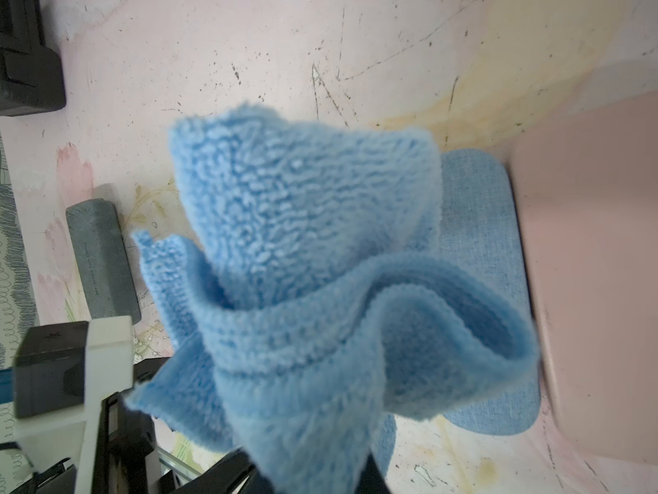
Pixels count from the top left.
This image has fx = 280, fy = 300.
How far off is the point at (262, 154) from whoever took this picture? approximately 0.049 m
depth of the point at (557, 401) relative to the point at (231, 259), how much more approximately 0.108 m
Quick sanity check: the point at (370, 54) more than 0.1 m out from the camera? yes
Estimate how far from the lens the point at (332, 48) is. approximately 0.206 m
Guess how far the point at (394, 68) is from the lens. approximately 0.192 m
What depth would a depth sensor at the camera report for the point at (594, 244)? approximately 0.144 m
